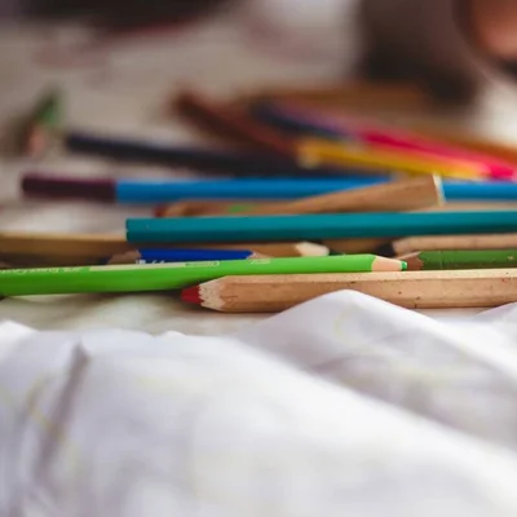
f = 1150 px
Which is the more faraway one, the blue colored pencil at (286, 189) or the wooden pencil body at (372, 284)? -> The blue colored pencil.
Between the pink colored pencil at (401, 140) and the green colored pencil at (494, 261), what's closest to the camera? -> The green colored pencil.
